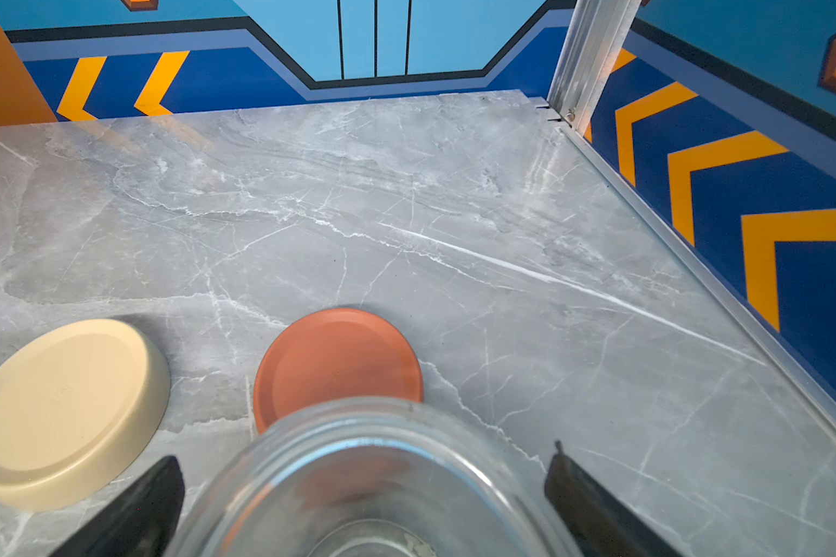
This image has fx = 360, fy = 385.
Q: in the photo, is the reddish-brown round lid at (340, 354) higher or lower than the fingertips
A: higher
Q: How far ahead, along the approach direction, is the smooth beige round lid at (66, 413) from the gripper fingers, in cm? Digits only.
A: 6.0
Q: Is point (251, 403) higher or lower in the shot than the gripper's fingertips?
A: higher
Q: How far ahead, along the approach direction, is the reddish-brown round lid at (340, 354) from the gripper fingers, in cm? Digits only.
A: 8.7
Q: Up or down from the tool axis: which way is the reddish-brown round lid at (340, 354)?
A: down
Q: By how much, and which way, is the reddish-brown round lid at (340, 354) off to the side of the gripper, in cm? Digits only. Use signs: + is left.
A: 1.4
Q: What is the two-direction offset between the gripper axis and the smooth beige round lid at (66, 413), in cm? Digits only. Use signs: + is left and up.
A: 14.0, -4.5
